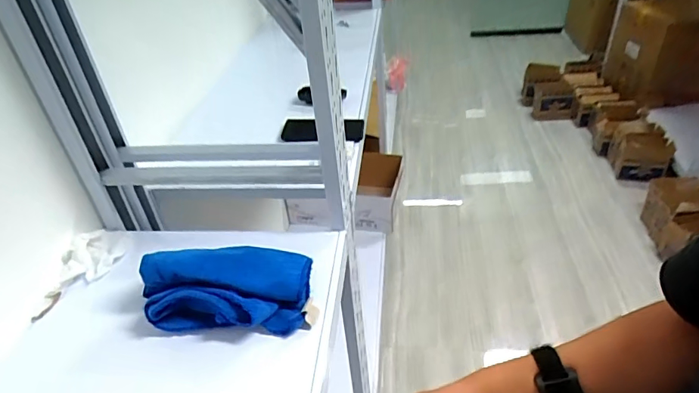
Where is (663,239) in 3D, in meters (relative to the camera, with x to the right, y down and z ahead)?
(1.181, 0.161, 1.775)

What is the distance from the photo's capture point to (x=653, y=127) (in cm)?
225.8

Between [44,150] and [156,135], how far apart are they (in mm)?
607

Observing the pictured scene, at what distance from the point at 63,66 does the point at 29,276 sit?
299 millimetres

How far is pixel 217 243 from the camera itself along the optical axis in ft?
2.43

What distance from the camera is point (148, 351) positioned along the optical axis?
0.58 m

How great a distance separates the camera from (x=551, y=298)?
180.5cm

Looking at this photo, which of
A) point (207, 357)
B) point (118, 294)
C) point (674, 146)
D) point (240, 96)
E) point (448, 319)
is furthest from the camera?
point (674, 146)

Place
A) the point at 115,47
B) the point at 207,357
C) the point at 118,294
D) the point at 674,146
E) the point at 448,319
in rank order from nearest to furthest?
1. the point at 207,357
2. the point at 118,294
3. the point at 115,47
4. the point at 448,319
5. the point at 674,146

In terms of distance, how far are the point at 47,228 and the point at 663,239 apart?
195.5 centimetres

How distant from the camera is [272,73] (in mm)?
1030

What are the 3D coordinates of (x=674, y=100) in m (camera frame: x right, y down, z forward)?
(1.665, -0.495, 2.415)

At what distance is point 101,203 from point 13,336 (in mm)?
221

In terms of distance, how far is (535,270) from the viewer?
1.90m

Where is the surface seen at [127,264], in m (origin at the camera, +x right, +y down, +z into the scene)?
(-0.321, 0.098, 0.679)

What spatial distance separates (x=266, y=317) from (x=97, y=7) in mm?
703

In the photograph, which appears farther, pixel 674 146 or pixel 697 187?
pixel 674 146

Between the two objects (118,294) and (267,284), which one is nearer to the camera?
(267,284)

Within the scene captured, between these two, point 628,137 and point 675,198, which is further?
point 628,137

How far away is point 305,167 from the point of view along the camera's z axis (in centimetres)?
70.7

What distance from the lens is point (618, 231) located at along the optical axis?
200.6cm

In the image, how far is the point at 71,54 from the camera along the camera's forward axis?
2.138 ft

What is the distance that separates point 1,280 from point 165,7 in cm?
53.0
